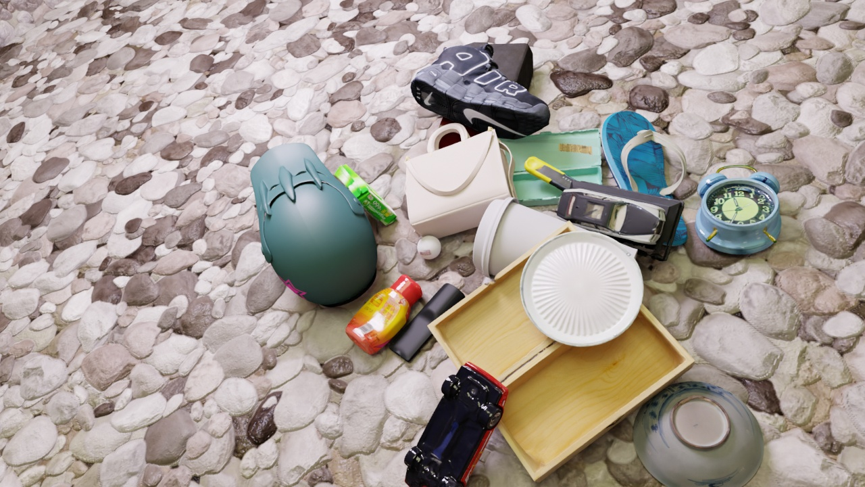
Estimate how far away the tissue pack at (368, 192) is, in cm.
111.4
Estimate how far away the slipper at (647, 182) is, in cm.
99.9
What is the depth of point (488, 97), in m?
1.052
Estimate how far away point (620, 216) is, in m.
0.897
